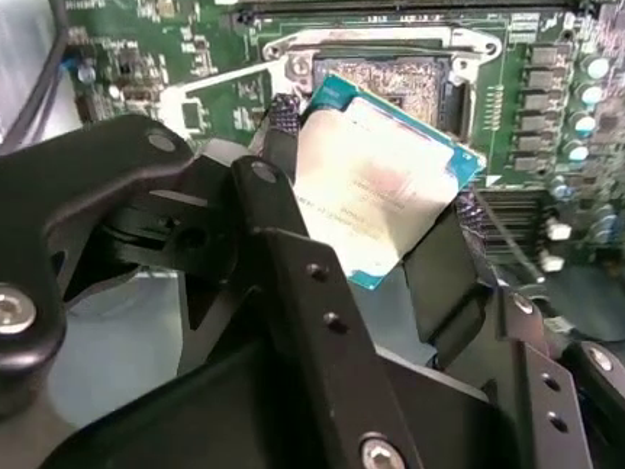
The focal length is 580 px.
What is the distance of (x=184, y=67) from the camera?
260 millimetres

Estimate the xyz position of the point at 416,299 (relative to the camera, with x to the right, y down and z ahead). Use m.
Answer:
(0.027, 0.017, 0.147)

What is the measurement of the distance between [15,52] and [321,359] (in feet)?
0.89

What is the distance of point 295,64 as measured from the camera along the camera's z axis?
24.8 cm

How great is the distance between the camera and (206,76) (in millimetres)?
261

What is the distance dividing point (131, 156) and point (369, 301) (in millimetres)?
216

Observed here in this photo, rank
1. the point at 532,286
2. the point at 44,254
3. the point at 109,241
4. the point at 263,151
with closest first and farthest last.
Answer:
1. the point at 44,254
2. the point at 109,241
3. the point at 263,151
4. the point at 532,286

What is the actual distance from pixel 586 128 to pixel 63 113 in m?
0.25

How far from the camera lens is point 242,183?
0.338 feet

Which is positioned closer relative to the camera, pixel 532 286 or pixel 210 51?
pixel 210 51

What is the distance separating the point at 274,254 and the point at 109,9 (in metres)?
0.21

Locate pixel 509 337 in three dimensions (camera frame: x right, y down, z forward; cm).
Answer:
(3.6, 1.9, 10.5)

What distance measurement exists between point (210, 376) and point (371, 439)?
21 millimetres

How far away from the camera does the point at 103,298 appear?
12.15 inches

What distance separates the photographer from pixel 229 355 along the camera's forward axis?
0.08 metres

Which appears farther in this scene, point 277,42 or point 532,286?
point 532,286

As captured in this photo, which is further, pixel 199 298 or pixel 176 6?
pixel 176 6

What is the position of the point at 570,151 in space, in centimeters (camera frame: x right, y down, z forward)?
(11.9, -3.8, 26.1)

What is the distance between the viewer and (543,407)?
3.34 inches

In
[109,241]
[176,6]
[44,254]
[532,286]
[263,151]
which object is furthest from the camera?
[532,286]

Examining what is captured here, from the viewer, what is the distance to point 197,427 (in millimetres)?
64

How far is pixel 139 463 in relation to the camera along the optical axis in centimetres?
5.8

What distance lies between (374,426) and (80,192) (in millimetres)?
52
